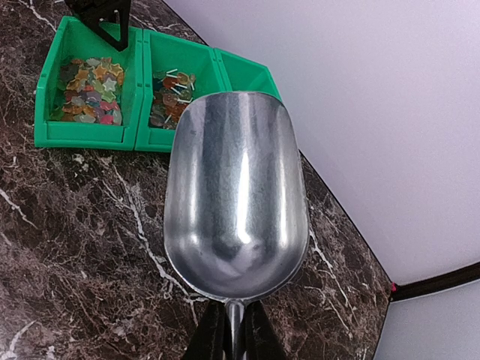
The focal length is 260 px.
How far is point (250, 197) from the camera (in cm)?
8.8
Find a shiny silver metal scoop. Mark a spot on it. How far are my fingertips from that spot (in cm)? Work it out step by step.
Where the fingertips would meet: at (233, 310), depth: about 9.4 cm
Shiny silver metal scoop: at (235, 224), depth: about 8.5 cm
Forward = object depth - fingertip depth = 8.5 - 9.4 = -0.9 cm
Right of the fingertips: about 0.1 cm
Down from the fingertips: about -3.7 cm
Straight-line distance = sqrt(forward^2 + right^2 + down^2) = sqrt((-0.9)^2 + 0.1^2 + (-3.7)^2) = 3.8 cm
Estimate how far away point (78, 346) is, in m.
0.186
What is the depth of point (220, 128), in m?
0.097
